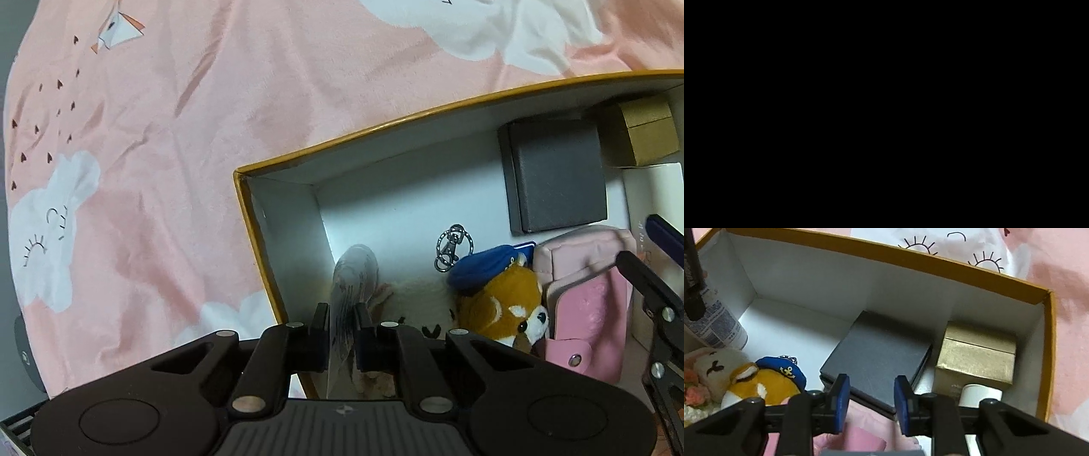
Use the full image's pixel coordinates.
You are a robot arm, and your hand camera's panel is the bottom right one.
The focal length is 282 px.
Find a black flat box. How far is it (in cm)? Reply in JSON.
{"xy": [878, 367], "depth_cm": 22.2}
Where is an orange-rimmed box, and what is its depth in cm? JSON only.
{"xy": [956, 264], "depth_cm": 17.7}
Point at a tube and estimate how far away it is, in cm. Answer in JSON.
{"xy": [710, 321], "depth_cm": 22.9}
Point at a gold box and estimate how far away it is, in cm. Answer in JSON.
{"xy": [974, 358], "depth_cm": 19.3}
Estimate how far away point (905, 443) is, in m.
0.180
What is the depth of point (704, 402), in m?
0.181
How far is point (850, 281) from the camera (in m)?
0.232
